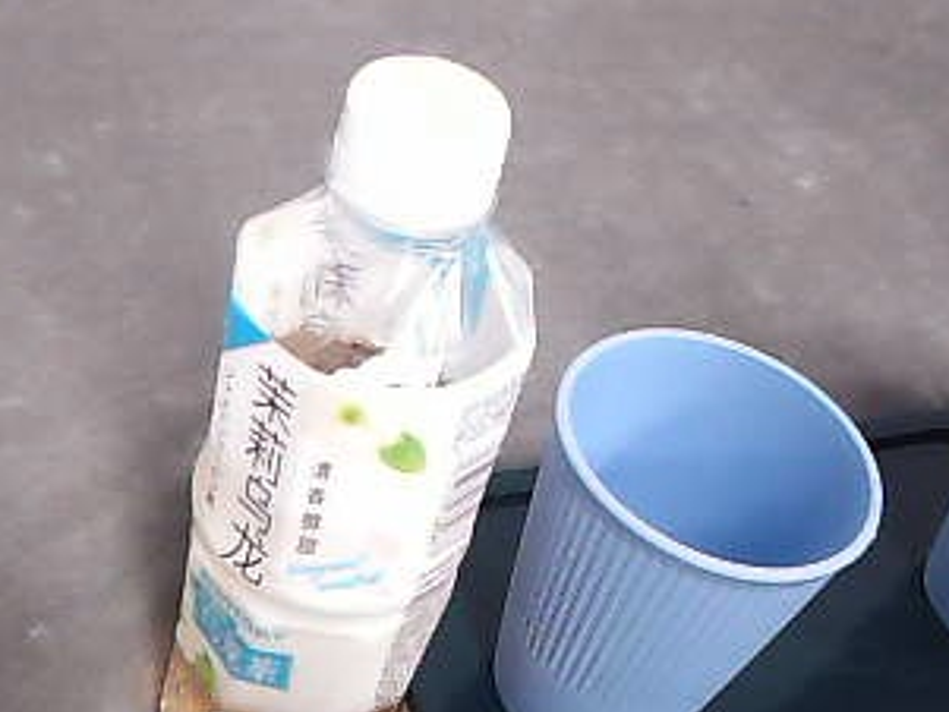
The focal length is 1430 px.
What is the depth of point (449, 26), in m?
0.658
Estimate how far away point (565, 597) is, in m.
0.358
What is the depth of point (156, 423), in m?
0.467
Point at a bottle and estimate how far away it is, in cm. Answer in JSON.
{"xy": [376, 348], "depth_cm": 26.1}
